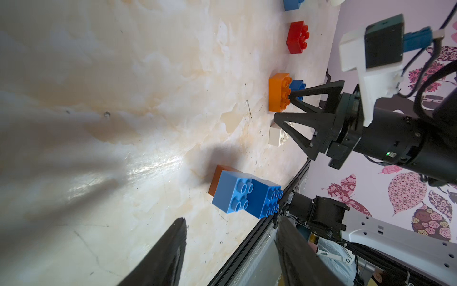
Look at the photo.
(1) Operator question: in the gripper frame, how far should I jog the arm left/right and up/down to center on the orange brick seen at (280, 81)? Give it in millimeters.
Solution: 70 millimeters right / 52 millimeters up.
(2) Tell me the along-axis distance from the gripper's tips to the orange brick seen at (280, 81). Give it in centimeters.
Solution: 17.1 centimeters.
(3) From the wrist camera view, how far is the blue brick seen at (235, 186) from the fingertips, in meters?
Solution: 0.045 meters.
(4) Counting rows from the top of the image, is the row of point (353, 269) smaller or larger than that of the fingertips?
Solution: Larger.
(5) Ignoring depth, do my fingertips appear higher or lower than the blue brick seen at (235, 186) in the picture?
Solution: Lower.
